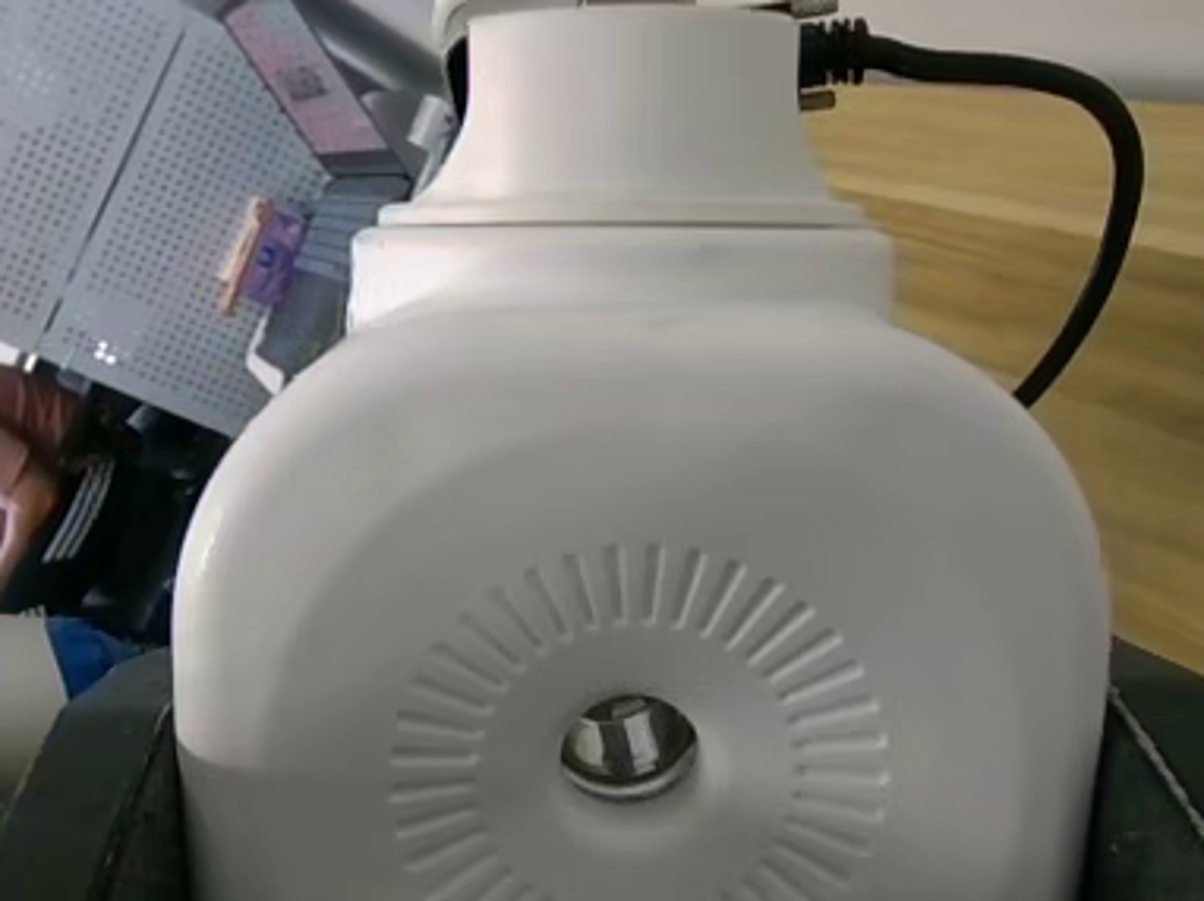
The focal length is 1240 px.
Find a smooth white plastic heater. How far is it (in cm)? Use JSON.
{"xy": [641, 615], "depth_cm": 7.2}
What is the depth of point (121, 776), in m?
0.073
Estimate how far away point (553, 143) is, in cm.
7.5
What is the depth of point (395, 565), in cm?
7.0
